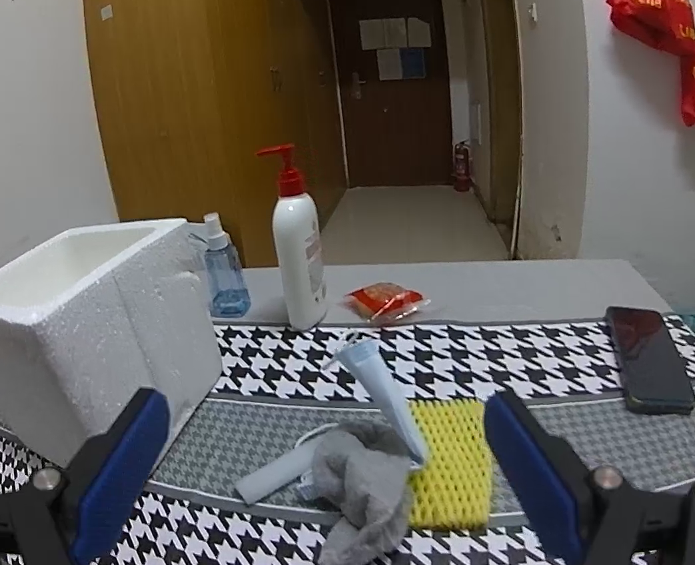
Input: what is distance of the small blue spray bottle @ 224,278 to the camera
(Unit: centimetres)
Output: 47.8 cm.
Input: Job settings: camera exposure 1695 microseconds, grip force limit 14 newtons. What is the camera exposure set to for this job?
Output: 1695 microseconds
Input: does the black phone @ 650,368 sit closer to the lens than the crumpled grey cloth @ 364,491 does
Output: Nope.
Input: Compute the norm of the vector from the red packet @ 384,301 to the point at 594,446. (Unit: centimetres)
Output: 26.6 cm.
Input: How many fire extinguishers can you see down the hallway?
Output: Just one.
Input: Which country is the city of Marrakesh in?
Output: Marrakesh is in Morocco.
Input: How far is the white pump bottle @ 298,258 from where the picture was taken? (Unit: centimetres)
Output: 41.4 cm.
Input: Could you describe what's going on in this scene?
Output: A gripper with blue-padded jaws is positioned over a table with a houndstooth-patterned cloth. On and around the cloth are a white foam box, a couple of bottles, a grey cloth, pale tubes, a yellow mesh item and a phone. Behind the table, a hallway leads to a dark brown door.
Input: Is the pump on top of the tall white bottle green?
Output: No, the pump is red.
